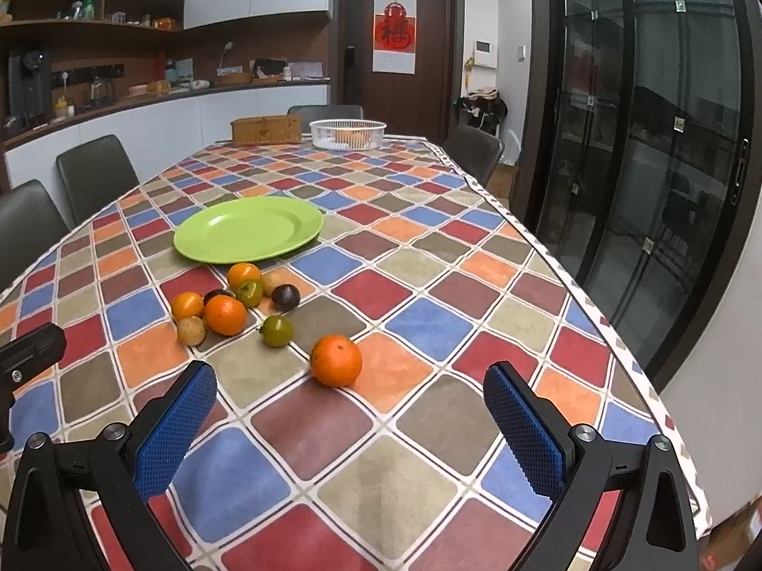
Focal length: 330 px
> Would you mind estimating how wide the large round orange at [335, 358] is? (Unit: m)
0.039
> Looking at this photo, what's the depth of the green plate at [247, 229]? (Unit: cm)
47.2
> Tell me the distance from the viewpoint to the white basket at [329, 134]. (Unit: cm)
96.1
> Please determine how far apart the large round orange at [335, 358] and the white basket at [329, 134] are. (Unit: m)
0.873
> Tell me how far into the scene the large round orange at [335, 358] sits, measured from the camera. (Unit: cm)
23.3
